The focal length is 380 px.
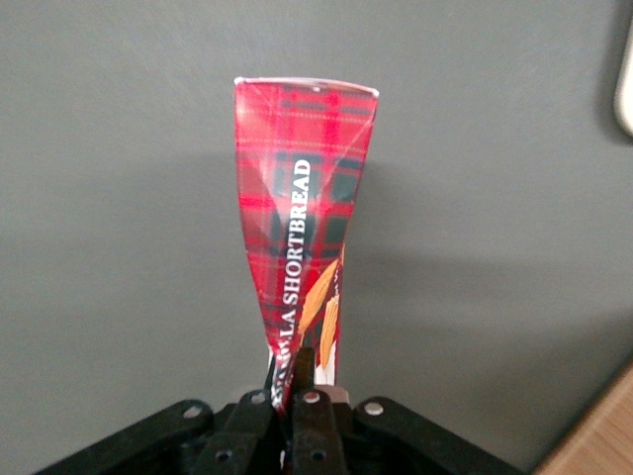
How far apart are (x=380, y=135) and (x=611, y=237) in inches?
8.13

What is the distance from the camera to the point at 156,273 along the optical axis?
308mm

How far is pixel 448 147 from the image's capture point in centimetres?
28.9

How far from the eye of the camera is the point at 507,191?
0.298 meters

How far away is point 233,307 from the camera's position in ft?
1.035

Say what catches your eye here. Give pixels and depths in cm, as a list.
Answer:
- box (302, 198): 11.0 cm

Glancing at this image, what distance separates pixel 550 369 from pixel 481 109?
232 millimetres

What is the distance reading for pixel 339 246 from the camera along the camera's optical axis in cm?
11.5

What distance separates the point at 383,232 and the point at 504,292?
4.56 inches

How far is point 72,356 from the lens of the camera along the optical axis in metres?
0.323

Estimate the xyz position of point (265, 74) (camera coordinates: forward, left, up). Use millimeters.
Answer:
(274, 39, 120)

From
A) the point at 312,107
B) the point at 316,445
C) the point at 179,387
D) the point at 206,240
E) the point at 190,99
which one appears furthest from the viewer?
the point at 179,387

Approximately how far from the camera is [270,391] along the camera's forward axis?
122 mm

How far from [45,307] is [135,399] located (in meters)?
0.108

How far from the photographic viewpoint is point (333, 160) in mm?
109

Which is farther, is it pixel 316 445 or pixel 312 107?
pixel 312 107

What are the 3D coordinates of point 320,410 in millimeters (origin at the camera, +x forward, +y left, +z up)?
(110, 0, -48)

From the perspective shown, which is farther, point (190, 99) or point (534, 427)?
point (534, 427)
